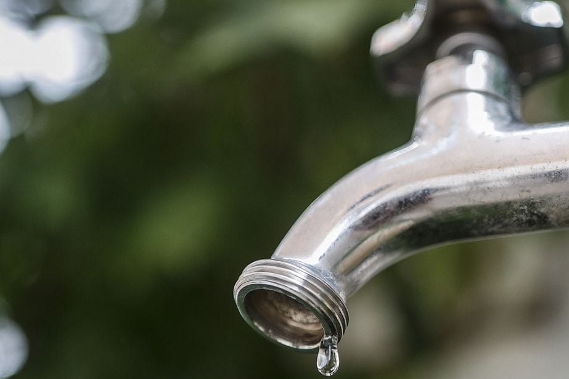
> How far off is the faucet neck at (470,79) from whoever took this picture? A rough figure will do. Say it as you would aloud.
twelve inches
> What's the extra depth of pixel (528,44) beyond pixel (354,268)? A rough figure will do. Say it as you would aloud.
two inches
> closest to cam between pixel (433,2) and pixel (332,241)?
pixel (332,241)
